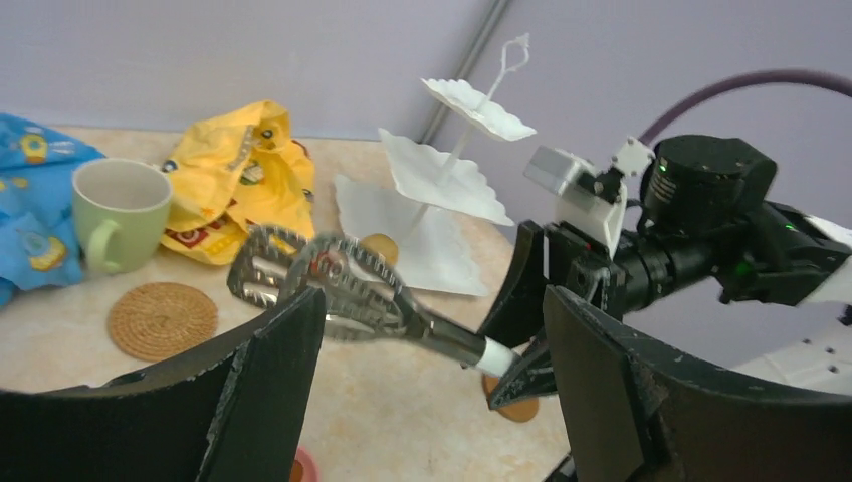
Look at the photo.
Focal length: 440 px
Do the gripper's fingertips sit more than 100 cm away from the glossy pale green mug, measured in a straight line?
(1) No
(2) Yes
(1)
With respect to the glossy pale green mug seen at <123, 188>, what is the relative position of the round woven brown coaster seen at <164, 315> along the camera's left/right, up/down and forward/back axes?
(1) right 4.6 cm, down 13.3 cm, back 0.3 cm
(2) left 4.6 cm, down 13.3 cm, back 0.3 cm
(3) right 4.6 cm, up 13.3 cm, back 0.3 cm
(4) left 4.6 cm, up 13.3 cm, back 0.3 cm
(1)
